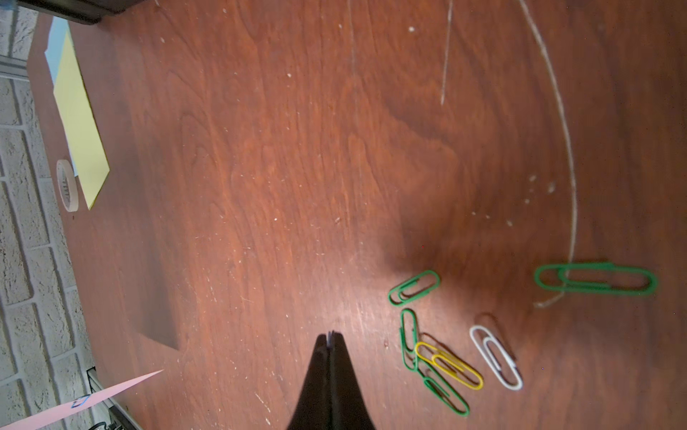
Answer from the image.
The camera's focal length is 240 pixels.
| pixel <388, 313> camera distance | 122 millimeters |
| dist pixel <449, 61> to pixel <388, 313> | 108 millimeters |
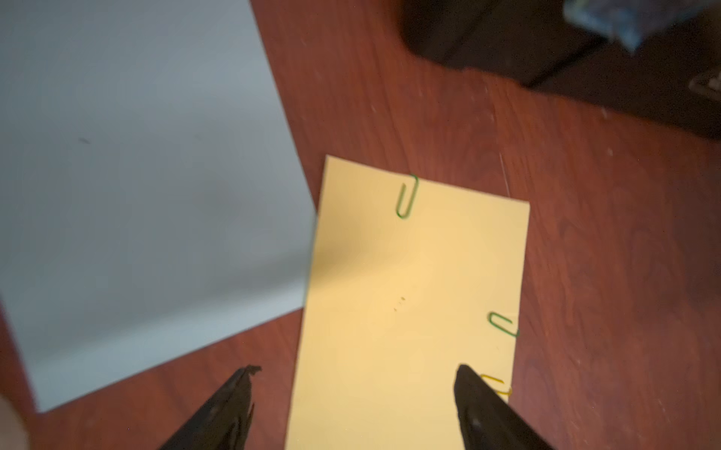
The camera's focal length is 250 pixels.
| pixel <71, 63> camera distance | 132 millimeters |
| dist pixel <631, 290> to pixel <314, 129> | 276 millimeters |
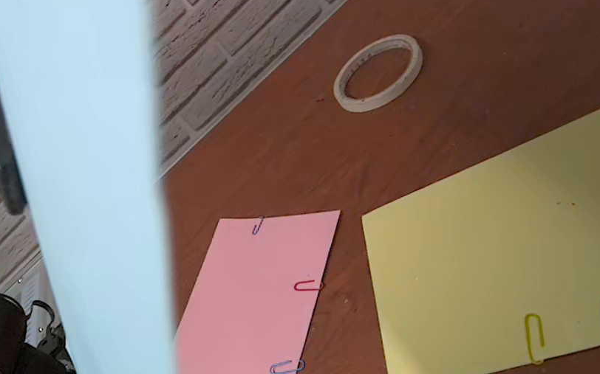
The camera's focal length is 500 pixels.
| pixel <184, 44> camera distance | 696 millimeters |
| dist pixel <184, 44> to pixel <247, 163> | 229 millimeters |
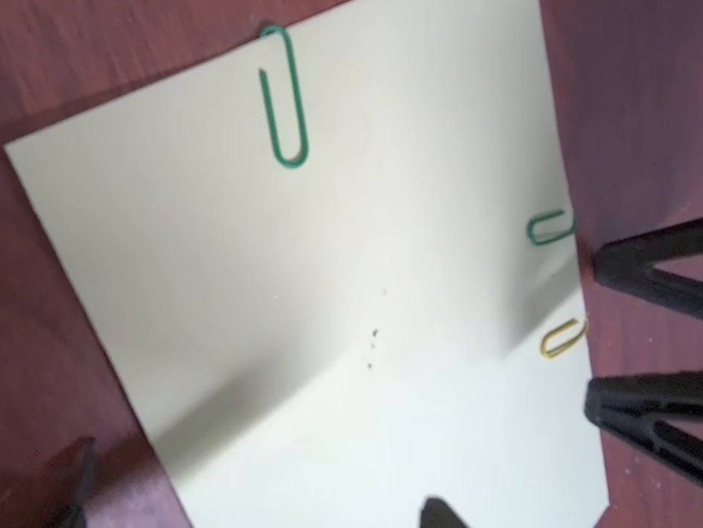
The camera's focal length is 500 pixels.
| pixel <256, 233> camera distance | 106 millimeters |
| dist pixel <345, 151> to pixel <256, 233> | 29 millimeters |
